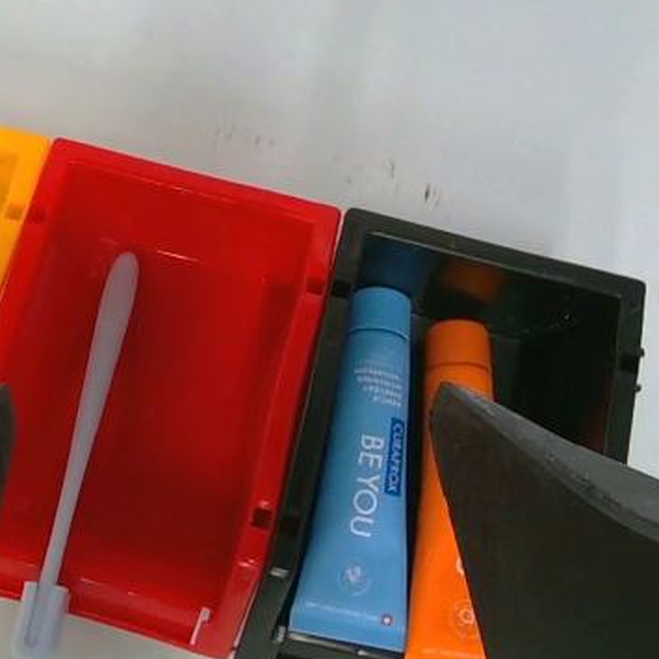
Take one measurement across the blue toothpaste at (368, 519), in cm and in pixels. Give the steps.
True size ~ 14.5 cm
Opposite edges: (345, 640), (410, 305)
Apparent size = sqrt((410 - 345)**2 + (640 - 305)**2) = 341 px
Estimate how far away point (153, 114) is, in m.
0.39
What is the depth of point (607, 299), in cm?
28.0
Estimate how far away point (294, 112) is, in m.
0.39
